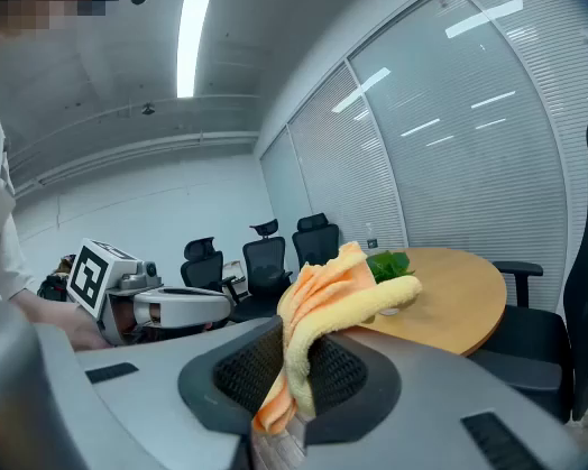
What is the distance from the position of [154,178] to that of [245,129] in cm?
187.9

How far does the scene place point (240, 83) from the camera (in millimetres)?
2274

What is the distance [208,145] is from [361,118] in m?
2.433

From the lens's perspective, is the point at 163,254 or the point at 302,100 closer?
the point at 302,100

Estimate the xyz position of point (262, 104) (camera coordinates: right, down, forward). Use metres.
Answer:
(-0.533, -2.174, 2.391)

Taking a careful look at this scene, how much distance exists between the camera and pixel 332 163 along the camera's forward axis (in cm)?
160.7

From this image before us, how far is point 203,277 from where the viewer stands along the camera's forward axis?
137.0cm

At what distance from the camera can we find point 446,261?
0.652m

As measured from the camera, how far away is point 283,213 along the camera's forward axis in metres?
2.720

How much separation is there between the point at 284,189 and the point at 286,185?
89 mm

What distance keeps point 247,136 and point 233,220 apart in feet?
4.927

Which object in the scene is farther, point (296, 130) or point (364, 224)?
point (296, 130)

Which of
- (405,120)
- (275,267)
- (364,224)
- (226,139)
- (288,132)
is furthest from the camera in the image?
(226,139)

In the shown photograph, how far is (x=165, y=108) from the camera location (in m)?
1.934

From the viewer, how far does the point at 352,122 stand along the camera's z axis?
1.270m

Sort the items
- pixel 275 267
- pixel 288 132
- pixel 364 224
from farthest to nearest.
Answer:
pixel 288 132 > pixel 275 267 > pixel 364 224

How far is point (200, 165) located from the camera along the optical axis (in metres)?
2.644

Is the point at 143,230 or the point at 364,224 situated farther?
the point at 143,230

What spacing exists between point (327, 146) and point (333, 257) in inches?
45.33

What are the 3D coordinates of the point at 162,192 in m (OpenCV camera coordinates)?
(-2.175, -0.698, 2.338)

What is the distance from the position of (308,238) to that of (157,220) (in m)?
2.391

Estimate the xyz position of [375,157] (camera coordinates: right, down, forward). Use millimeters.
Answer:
(652, -619, 1213)

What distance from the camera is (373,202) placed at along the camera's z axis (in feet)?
4.423
